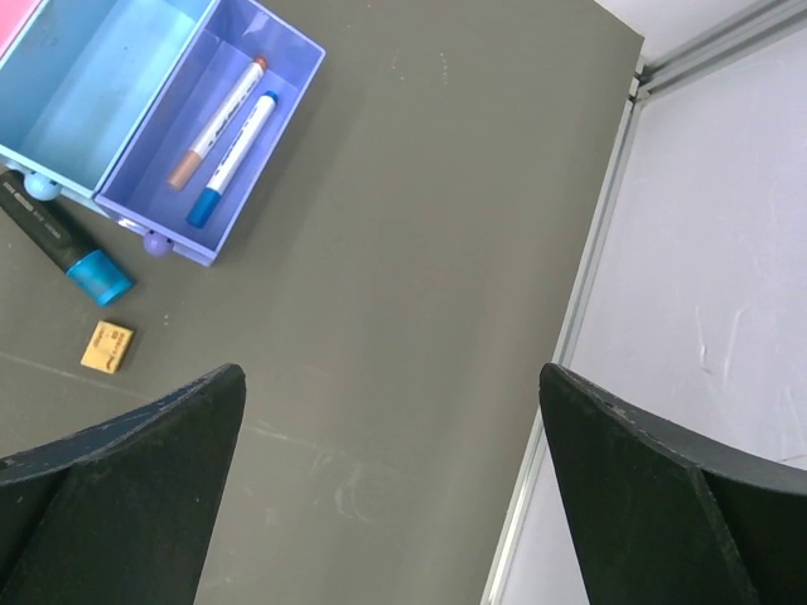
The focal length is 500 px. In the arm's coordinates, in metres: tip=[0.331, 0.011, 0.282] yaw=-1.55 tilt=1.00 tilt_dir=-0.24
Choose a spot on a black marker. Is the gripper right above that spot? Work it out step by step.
Black marker: pixel (46, 223)
Going straight down, the gripper lands at: (270, 353)
Offset right in the picture ≈ -0.154 m
Offset up in the picture ≈ 0.088 m
Picture right, in the arm's axes = (cos(yaw), sin(yaw)) = (cos(-1.55), sin(-1.55)) = (0.021, -1.000)
Picture up, in the arm's axes = (-sin(yaw), cos(yaw)) = (1.000, 0.021)
Move = offset right · picture right + offset up · picture up = -0.154 · (0.021, -1.000) + 0.088 · (1.000, 0.021) = (0.085, 0.156) m
Target = tip + move = (0.331, 0.011) + (0.085, 0.156) = (0.416, 0.167) m
Length of the move = √(0.085² + 0.156²) = 0.178 m
Lined up (within 0.02 m)? 0.178 ≥ 0.02, so no
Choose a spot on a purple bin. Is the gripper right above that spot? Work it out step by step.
Purple bin: pixel (242, 32)
Going straight down, the gripper lands at: (270, 353)
Offset right in the picture ≈ -0.033 m
Offset up in the picture ≈ 0.238 m
Picture right, in the arm's axes = (cos(yaw), sin(yaw)) = (cos(-1.55), sin(-1.55)) = (0.021, -1.000)
Picture up, in the arm's axes = (-sin(yaw), cos(yaw)) = (1.000, 0.021)
Move = offset right · picture right + offset up · picture up = -0.033 · (0.021, -1.000) + 0.238 · (1.000, 0.021) = (0.237, 0.038) m
Target = tip + move = (0.331, 0.011) + (0.237, 0.038) = (0.568, 0.049) m
Length of the move = √(0.237² + 0.038²) = 0.240 m
Lined up (within 0.02 m)? 0.240 ≥ 0.02, so no
